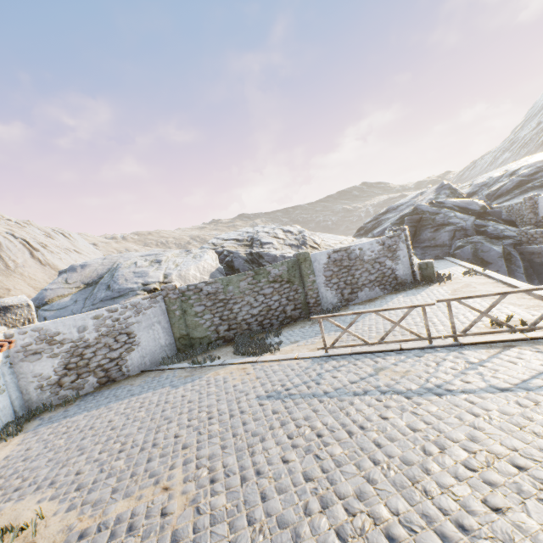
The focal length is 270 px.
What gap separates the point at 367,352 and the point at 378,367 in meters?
0.95

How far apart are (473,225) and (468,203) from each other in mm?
2798

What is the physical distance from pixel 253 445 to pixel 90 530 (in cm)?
272

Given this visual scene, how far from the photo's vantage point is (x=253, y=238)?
73.3ft

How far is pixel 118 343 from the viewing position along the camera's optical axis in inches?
429

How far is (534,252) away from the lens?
17.6 meters

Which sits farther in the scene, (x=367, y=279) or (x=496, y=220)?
(x=496, y=220)

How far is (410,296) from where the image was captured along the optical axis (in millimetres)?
12781

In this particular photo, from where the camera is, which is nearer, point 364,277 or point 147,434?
point 147,434

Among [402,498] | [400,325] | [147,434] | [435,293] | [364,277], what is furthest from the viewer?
[364,277]

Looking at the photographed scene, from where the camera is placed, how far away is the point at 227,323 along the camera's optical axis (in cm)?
1238

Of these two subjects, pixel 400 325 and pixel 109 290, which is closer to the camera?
pixel 400 325

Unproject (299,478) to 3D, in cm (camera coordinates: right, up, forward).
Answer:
(44, -321, 422)

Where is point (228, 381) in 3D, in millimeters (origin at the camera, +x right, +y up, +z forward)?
(-1313, -3367, 8320)

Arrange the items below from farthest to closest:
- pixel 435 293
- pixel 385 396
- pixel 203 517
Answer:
pixel 435 293, pixel 385 396, pixel 203 517

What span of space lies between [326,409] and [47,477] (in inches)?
240

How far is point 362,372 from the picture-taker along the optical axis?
22.8ft

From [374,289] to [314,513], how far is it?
11865 mm

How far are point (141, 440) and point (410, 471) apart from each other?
5.63 metres

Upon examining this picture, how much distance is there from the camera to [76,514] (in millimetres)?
4562

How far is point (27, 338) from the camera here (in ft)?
31.5

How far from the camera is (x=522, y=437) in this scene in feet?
13.1

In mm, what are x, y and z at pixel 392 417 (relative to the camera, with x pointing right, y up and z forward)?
(2260, -2719, 5074)
